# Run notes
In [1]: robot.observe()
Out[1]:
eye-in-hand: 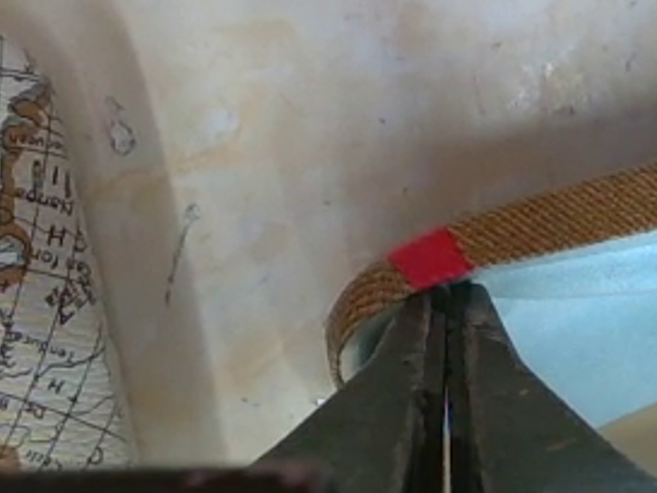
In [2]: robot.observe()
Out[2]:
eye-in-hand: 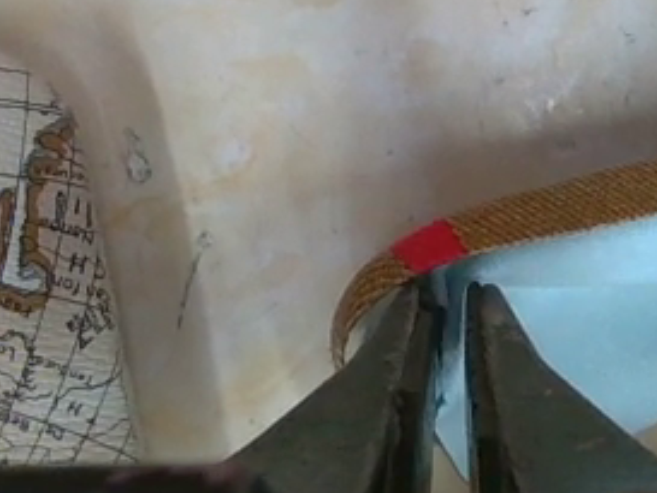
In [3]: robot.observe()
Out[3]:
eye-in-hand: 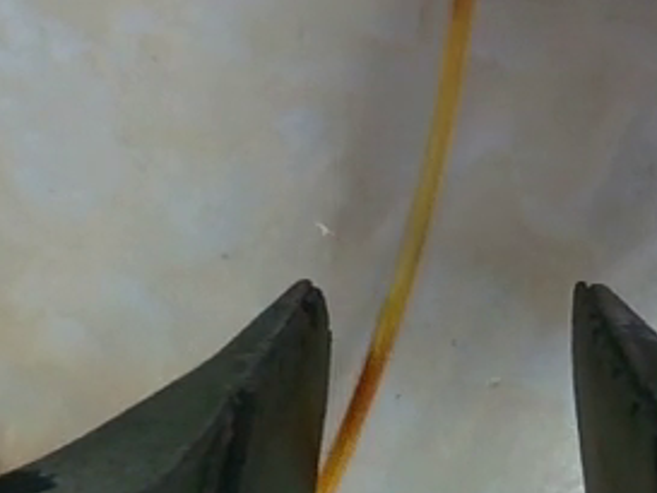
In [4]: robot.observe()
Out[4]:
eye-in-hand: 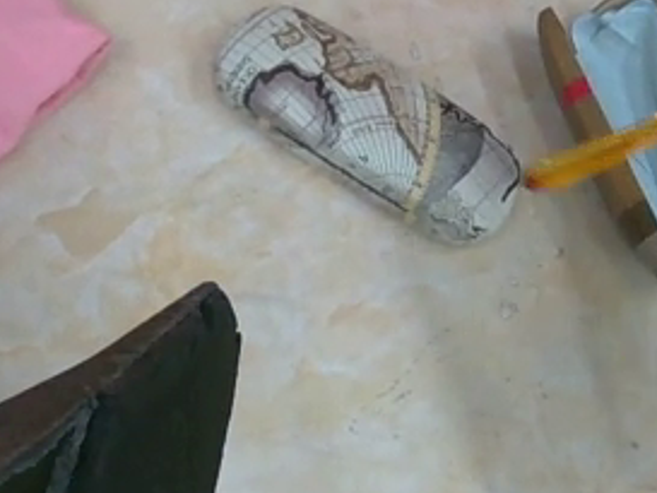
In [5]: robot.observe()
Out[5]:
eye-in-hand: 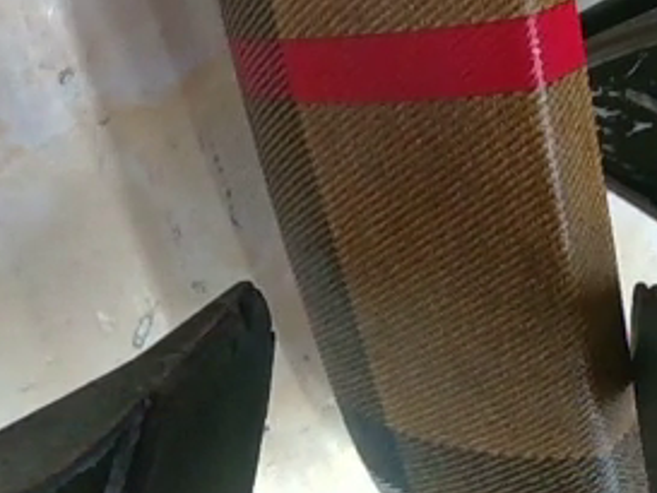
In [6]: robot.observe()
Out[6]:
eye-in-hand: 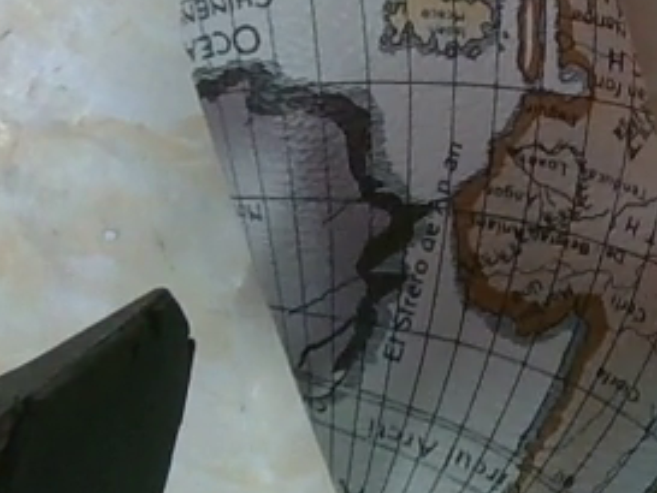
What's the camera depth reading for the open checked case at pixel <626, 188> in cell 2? 14.9 centimeters.
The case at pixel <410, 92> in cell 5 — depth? It's 12.4 centimeters away.
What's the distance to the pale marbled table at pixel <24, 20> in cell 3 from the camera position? The depth is 16.1 centimeters.
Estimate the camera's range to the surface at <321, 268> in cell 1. It's roughly 18.5 centimeters from the lens.
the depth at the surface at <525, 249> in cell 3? Looks like 15.5 centimeters.
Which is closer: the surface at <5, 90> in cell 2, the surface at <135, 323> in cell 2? The nearer one is the surface at <5, 90> in cell 2.
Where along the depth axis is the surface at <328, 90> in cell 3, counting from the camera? The camera is 15.3 centimeters from the surface at <328, 90> in cell 3.
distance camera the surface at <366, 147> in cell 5 13.1 centimeters.
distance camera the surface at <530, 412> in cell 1 Estimated at 9.3 centimeters.
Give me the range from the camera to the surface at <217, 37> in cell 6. Maybe 12.5 centimeters.
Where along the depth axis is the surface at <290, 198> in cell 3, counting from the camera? It's 16.1 centimeters away.
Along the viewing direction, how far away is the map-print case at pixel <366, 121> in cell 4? I'd estimate 43.5 centimeters.
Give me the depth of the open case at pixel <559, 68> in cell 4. 44.9 centimeters from the camera.
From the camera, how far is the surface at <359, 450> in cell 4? Roughly 42.7 centimeters from the viewpoint.
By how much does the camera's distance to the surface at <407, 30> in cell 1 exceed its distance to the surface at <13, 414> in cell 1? Depth difference is 3.2 centimeters.
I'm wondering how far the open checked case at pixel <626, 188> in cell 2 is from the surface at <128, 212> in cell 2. Around 9.3 centimeters.
